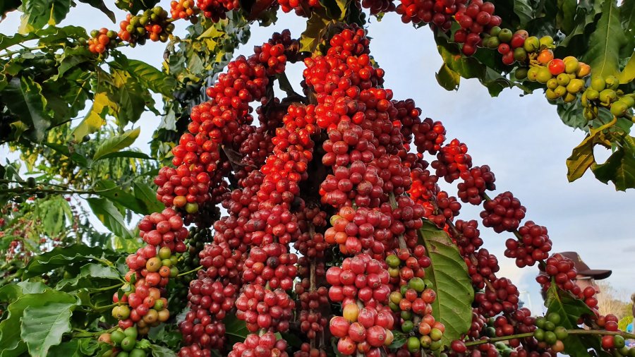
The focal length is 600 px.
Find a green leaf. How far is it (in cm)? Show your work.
Position in the image: (448, 282)
Opposite edges: (430, 221), (459, 337)
Span in pixels = √((459 - 430)² + (337 - 221)²) = 120 px
True span ≈ 14.3 cm
Depth = focal length · true span / span in pixels = 600 · 14.3 / 120 = 71.5 cm
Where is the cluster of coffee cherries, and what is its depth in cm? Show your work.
Position in the image: (417, 315)
Opposite edges: (394, 255), (426, 348)
Span in pixels = √((426 - 394)² + (348 - 255)²) = 98 px
True span ≈ 10.2 cm
Depth = focal length · true span / span in pixels = 600 · 10.2 / 98 = 62.4 cm
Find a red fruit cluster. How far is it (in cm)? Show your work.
Position in the image: (358, 281)
Opposite edges: (327, 281), (389, 281)
Span in pixels = 389 - 327 = 62 px
True span ≈ 5.8 cm
Depth = focal length · true span / span in pixels = 600 · 5.8 / 62 = 56.1 cm
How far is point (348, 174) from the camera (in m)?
0.627
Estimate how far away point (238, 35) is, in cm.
102.4
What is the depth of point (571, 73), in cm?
61.2
